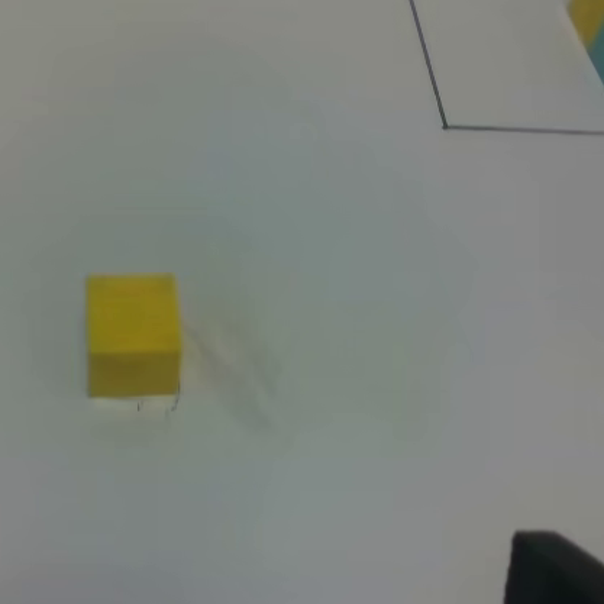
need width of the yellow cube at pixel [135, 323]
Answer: 1.5 inches
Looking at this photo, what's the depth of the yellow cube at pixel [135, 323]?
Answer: 14.2 inches
